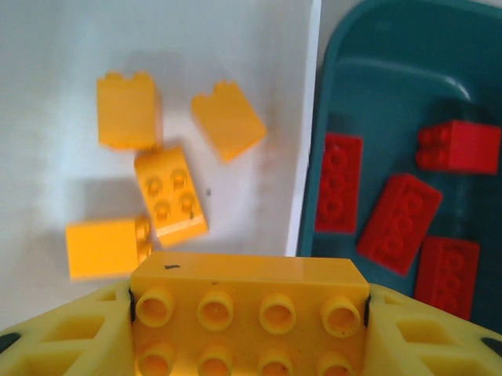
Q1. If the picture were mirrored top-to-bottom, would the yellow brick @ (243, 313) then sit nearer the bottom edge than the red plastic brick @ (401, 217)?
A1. no

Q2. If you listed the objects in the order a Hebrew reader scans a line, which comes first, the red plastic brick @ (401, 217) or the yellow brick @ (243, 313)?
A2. the red plastic brick

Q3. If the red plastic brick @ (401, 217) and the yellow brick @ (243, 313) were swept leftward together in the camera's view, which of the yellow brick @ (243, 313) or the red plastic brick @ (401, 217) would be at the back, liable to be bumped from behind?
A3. the red plastic brick

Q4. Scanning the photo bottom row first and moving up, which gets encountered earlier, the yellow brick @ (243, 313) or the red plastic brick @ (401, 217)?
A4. the yellow brick

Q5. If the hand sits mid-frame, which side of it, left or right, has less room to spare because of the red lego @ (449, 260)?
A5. right

